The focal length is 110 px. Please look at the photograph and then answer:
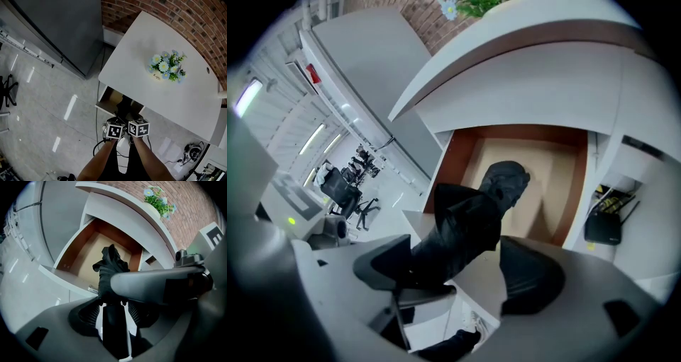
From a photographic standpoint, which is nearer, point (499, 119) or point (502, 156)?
point (499, 119)

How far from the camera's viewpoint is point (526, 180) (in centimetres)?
16.6

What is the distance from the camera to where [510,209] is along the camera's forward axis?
219 millimetres

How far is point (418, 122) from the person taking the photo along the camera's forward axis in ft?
1.651

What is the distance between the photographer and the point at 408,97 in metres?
0.101

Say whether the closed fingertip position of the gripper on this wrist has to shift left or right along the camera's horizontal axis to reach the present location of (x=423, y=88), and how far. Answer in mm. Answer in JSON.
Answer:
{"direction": "left", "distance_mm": 24}

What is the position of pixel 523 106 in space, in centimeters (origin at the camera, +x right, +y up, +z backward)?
(7.4, 8.1, -8.8)

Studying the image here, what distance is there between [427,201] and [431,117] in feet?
0.674

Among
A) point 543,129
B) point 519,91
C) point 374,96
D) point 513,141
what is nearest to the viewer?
point 519,91

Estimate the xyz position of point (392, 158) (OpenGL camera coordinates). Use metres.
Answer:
(-0.346, 0.130, -0.543)

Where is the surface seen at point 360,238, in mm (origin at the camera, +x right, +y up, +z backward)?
(-1587, -967, -1336)

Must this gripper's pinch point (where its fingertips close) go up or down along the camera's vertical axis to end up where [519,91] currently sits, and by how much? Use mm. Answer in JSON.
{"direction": "up", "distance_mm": 144}

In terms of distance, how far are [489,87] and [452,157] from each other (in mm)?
206

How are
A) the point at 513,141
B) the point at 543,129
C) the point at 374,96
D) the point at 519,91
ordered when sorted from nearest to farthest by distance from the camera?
the point at 519,91
the point at 543,129
the point at 513,141
the point at 374,96

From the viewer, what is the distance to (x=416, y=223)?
0.220m

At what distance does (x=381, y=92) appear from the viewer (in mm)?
342

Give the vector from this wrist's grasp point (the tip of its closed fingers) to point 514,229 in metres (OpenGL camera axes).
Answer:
(0.135, -0.049, -0.093)

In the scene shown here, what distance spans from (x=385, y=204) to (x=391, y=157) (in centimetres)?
142.0

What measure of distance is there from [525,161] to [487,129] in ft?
0.422

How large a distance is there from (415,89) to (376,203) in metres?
2.221

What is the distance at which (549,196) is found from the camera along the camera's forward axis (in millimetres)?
173

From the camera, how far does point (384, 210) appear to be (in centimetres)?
149.8

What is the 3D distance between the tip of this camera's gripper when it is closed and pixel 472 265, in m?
0.100

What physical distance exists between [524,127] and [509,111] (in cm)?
13.4

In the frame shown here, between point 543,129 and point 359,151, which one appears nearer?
point 543,129

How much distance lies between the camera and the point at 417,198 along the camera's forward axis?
1302 mm
